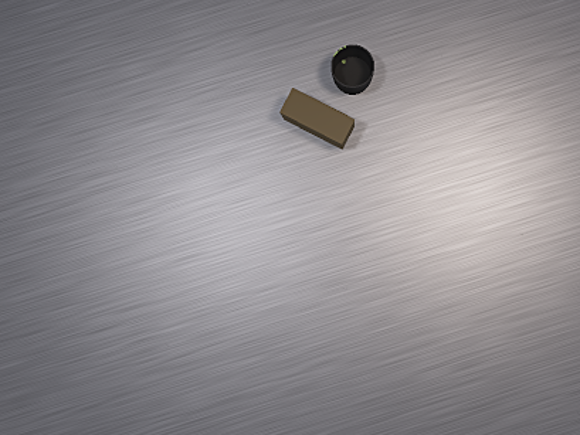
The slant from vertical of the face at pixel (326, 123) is 90 deg.
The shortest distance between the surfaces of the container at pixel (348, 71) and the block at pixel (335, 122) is 21 millimeters.
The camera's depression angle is 86 deg.
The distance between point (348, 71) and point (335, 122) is 67 millimeters.
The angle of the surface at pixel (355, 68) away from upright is 90 deg.
